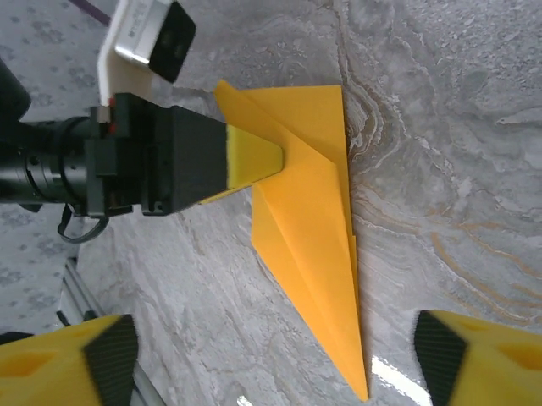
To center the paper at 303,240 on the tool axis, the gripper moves 19mm to the right and 37mm down.
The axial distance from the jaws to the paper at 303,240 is 107mm.
